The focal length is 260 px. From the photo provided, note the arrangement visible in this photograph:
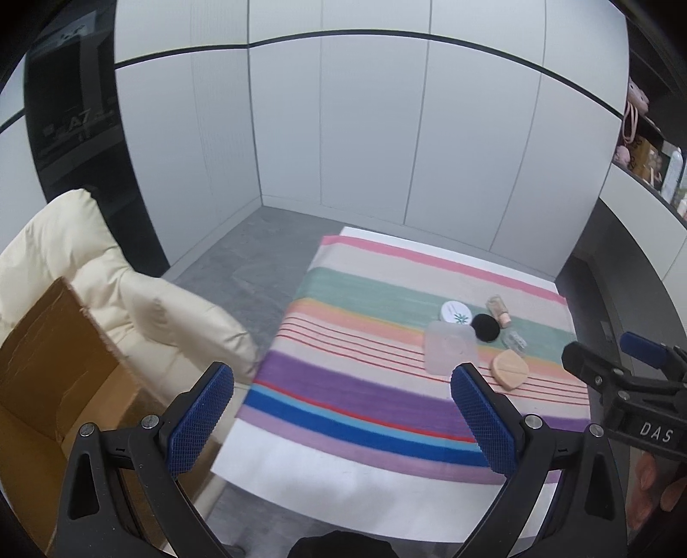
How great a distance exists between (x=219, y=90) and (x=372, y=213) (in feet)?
3.37

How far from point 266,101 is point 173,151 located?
0.57 meters

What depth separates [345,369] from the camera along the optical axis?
351 mm

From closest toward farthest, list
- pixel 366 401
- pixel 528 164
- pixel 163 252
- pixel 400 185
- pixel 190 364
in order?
1. pixel 366 401
2. pixel 190 364
3. pixel 528 164
4. pixel 163 252
5. pixel 400 185

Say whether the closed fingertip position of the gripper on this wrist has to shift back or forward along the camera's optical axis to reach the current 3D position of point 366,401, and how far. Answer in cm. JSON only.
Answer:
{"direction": "forward", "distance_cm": 19.0}

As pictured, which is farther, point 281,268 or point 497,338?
point 281,268

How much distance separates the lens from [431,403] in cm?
31.6

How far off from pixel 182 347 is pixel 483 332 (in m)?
0.50

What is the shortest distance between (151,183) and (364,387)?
42.69 inches

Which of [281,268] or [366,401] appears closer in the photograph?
[366,401]

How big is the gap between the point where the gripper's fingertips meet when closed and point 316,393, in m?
0.22

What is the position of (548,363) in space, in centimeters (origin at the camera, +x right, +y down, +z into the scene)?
(36.5, 13.0, 34.7)

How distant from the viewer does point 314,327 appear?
39.8 cm

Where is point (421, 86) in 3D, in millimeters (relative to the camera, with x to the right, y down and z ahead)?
(322, -829, 804)

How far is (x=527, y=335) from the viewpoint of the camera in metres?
0.39

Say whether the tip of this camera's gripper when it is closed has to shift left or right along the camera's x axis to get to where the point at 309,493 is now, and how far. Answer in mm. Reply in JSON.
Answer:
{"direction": "left", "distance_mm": 37}

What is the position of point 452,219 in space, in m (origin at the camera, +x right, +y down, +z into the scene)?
(0.536, -0.343, 1.172)

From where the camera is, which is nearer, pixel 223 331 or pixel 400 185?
pixel 223 331

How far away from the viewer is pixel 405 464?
0.26 m

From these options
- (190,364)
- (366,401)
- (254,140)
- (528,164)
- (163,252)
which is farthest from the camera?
(254,140)

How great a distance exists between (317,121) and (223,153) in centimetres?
50.0

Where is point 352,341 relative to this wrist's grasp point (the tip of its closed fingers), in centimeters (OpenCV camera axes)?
(1.6, 4.2, 25.4)

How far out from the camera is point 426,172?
3.511ft

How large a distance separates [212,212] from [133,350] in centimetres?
101.0

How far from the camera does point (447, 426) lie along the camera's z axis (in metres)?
0.29

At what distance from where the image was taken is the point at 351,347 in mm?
377

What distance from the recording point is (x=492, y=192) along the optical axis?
0.99 meters
